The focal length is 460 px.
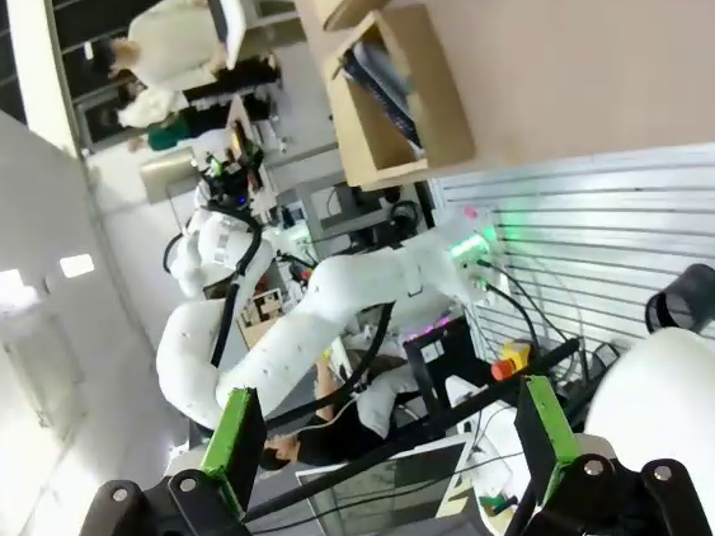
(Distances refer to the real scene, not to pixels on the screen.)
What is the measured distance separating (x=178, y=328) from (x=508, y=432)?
0.742 metres

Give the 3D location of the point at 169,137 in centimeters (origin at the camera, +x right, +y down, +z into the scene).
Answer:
(-205.7, -143.1, 465.3)

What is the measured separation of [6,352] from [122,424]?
1.609m

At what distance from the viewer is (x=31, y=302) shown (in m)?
2.658

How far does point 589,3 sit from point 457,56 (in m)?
0.251

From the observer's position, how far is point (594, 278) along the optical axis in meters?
0.708

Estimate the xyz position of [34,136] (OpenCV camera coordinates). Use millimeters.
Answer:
(-3415, -1408, 3925)

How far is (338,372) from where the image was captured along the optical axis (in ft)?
8.781

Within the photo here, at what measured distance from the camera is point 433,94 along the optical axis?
62.4cm

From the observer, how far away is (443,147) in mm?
633

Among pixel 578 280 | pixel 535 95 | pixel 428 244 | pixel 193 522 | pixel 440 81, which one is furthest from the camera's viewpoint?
pixel 428 244

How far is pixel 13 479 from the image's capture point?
5.074 ft

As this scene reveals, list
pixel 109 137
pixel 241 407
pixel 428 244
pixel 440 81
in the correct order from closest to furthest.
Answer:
pixel 241 407 → pixel 440 81 → pixel 428 244 → pixel 109 137

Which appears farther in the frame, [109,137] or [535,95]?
[109,137]

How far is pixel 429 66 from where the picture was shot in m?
0.620

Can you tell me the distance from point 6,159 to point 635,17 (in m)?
4.216

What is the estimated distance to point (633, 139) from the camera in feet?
1.303

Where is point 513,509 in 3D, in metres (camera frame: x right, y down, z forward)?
(0.401, 0.621, 1.030)

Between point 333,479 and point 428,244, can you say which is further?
point 428,244

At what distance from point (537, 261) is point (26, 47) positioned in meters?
7.094

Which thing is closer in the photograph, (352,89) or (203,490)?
(203,490)

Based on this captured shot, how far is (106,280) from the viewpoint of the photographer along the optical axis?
4.995 meters

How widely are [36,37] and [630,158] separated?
23.734 feet
